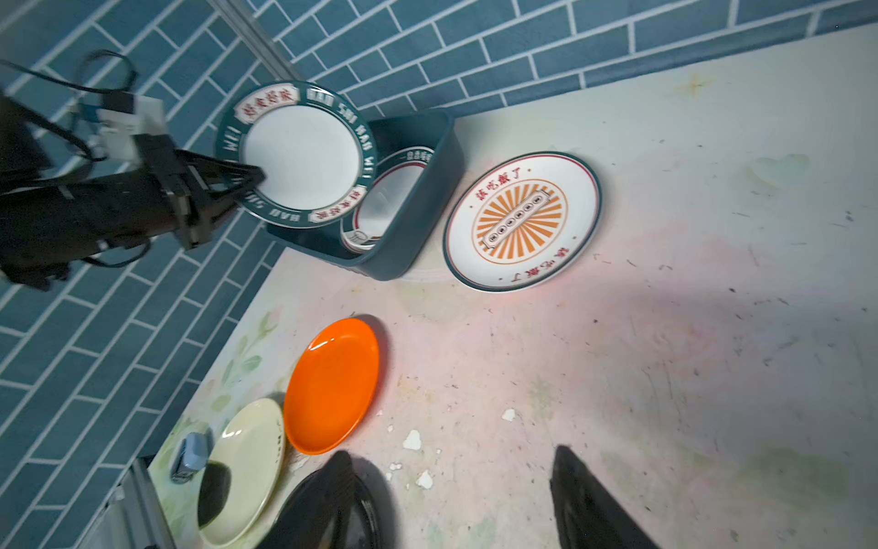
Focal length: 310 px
- The orange plate at pixel (x=330, y=391) needs to end up where the lettered plate at pixel (x=522, y=222) is; how far left/right, up/down and forward/back should it go by the camera's axes?
- right: 0.232 metres / up: 0.192 metres / back: 0.026 metres
- Quick one: the lettered plate at pixel (x=522, y=222) wider than 0.37 metres?
- no
- Regarding the picture, is the dark teal plastic bin at pixel (x=425, y=128) down or up from the lettered plate at pixel (x=522, y=222)?
- up
